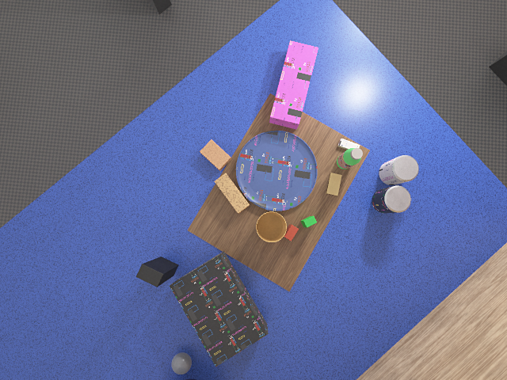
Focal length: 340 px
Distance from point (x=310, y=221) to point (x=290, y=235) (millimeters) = 70
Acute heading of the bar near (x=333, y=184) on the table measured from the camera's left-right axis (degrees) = 77
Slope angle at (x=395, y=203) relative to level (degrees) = 0
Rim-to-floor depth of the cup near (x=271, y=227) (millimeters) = 92
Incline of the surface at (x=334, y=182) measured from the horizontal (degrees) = 0
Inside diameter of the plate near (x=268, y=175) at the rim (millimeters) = 242
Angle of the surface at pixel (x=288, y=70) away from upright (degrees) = 90
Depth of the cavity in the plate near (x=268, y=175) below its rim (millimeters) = 13
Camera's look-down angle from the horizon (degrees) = 85
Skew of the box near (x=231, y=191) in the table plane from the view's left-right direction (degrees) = 53
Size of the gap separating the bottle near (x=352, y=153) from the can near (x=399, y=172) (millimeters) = 85
